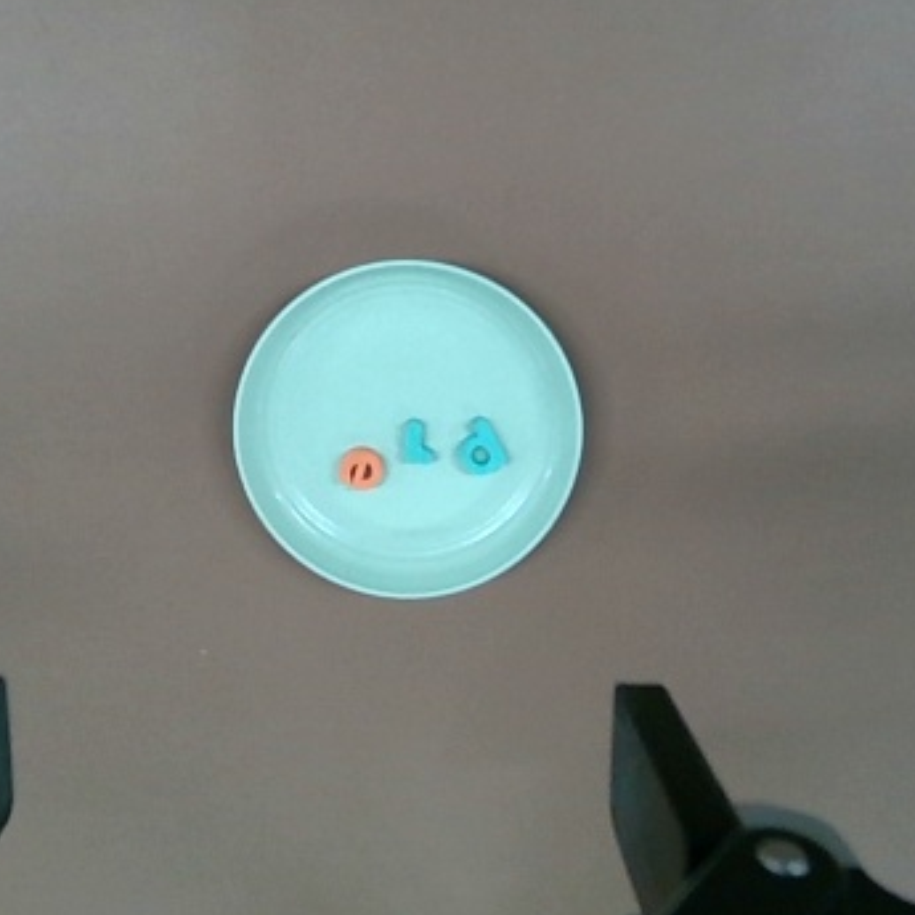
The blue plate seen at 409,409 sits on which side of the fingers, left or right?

right

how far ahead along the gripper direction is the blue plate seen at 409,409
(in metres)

0.438

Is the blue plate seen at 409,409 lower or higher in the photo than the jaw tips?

higher

